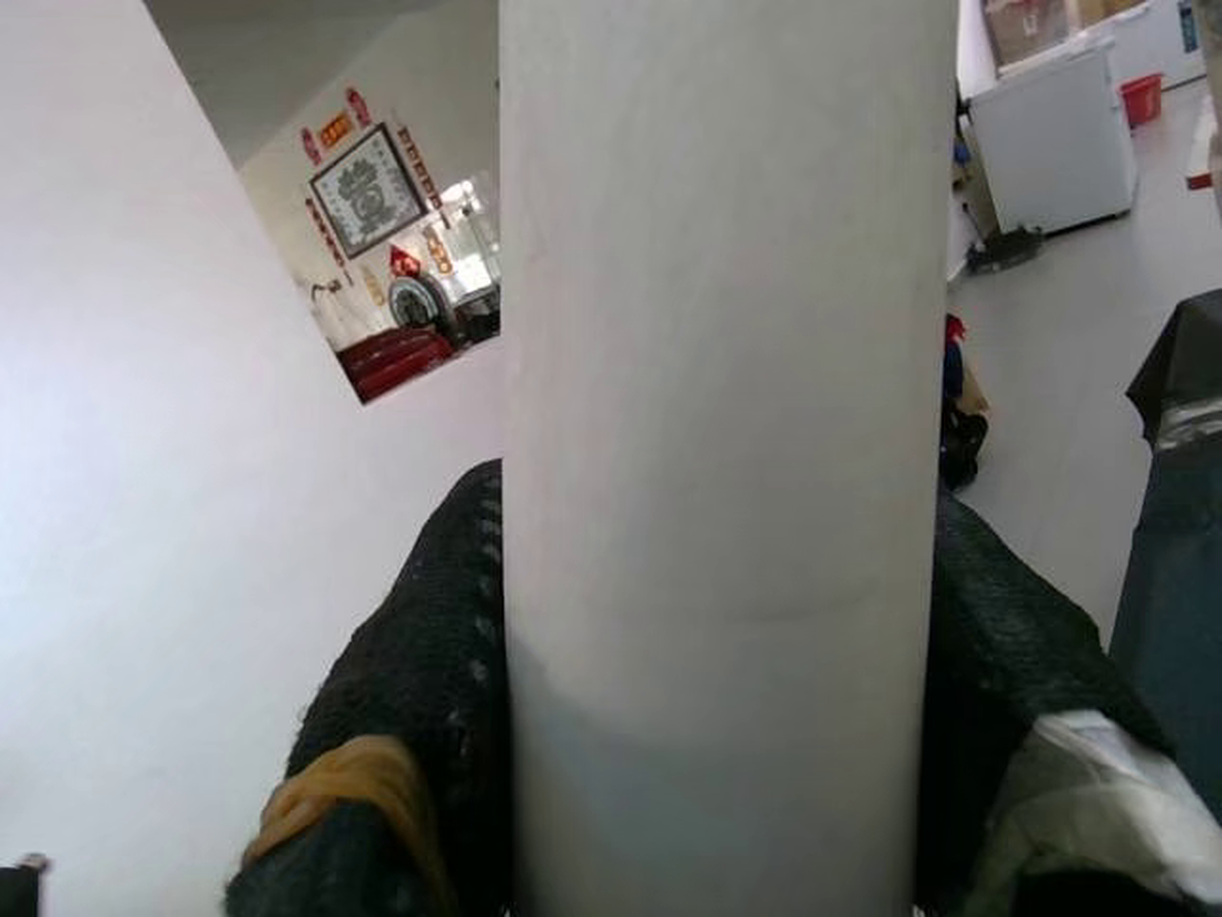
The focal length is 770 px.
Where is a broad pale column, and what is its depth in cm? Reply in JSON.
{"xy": [728, 167], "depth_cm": 5.2}
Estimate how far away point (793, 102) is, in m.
0.052
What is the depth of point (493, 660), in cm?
6.1
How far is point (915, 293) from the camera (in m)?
0.057
